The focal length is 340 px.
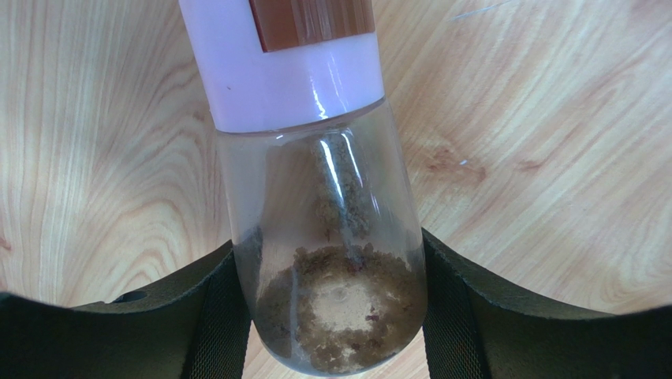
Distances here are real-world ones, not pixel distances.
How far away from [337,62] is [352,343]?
2.82 inches

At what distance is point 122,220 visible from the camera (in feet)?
0.503

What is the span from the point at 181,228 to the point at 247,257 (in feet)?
0.251

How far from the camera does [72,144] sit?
0.135 m

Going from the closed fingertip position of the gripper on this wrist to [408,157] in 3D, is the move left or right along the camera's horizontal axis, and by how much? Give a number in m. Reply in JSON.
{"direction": "right", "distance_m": 0.028}

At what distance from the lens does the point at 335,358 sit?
0.092m

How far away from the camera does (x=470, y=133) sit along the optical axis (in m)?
0.129

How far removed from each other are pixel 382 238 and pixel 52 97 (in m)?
0.132

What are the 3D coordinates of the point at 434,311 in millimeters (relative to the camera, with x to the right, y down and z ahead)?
(31, 40, 113)

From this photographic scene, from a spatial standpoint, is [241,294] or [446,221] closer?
[241,294]

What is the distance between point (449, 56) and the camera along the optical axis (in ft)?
0.377

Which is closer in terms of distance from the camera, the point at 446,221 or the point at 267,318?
the point at 267,318

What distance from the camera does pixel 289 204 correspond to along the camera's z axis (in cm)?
8.2

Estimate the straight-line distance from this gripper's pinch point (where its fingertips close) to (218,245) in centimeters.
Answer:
5.8

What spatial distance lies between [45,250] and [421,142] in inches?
7.25

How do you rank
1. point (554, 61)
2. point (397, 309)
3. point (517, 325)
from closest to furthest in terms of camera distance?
point (517, 325), point (397, 309), point (554, 61)

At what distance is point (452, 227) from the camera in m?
0.151

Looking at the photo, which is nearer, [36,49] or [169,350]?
[169,350]

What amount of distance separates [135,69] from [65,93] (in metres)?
0.030

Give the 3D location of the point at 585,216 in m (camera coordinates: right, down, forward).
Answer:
(0.106, 0.010, 0.147)

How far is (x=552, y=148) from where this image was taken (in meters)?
0.131

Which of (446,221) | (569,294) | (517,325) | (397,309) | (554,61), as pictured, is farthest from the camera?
(569,294)

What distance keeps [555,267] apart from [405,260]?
0.110 m

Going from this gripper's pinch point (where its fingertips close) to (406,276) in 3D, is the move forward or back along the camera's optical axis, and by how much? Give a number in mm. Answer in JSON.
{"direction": "back", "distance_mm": 55}

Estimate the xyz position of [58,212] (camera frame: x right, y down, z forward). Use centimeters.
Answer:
(-12.8, 0.9, 15.2)

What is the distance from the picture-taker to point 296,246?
3.34 inches

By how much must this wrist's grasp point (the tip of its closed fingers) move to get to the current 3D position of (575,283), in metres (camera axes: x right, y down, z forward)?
(0.117, 0.027, 0.017)
